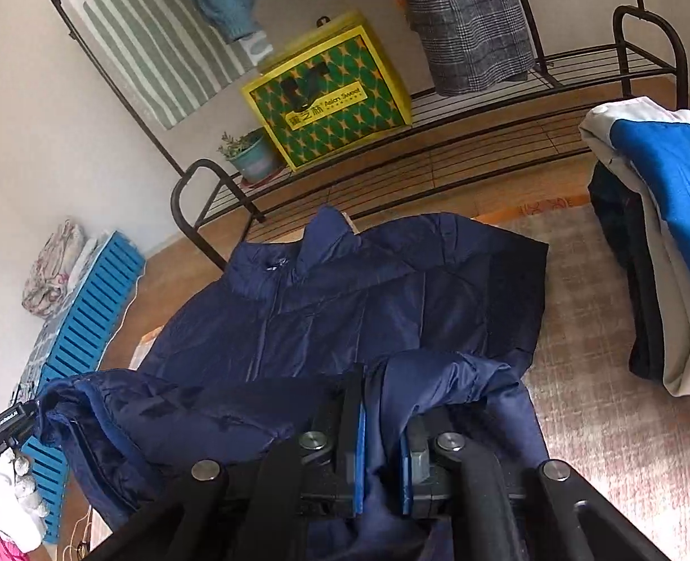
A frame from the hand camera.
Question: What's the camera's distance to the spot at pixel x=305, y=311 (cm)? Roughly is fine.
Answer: Close to 37 cm.

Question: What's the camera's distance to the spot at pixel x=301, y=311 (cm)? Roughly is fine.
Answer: Close to 38 cm.

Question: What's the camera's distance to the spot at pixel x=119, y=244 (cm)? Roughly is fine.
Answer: Close to 179 cm.

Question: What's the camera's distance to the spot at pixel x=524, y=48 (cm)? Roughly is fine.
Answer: Close to 51 cm.

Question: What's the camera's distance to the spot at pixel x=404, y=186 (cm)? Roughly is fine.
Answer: Close to 97 cm.

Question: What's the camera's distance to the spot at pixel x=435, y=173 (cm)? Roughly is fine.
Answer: Close to 94 cm.

